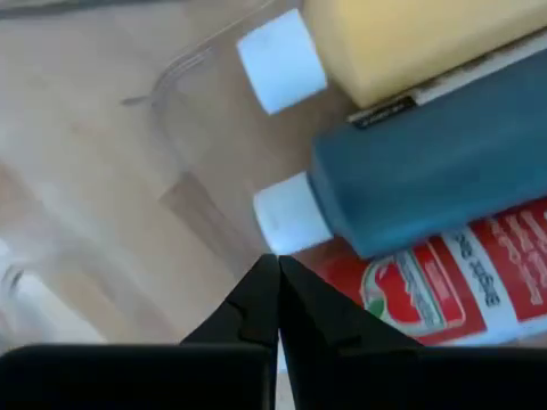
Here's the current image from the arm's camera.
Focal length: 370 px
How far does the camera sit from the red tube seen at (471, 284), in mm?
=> 122mm.
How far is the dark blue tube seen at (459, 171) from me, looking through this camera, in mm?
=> 113mm.
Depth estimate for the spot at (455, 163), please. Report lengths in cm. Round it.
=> 11cm.
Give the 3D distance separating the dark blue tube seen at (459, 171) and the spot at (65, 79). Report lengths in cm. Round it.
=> 16cm.
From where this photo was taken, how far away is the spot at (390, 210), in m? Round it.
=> 0.12m.
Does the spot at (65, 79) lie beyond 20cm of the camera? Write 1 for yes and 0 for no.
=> 0
